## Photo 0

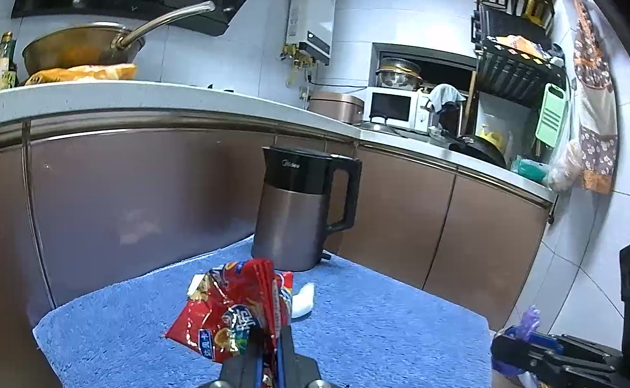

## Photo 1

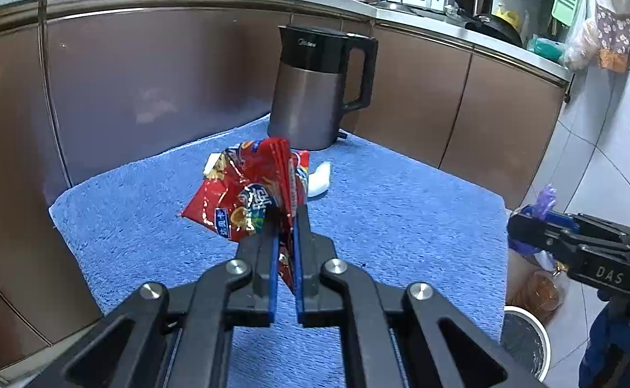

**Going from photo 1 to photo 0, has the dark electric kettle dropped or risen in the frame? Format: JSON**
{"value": "dropped"}

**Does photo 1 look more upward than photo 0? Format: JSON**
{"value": "no"}

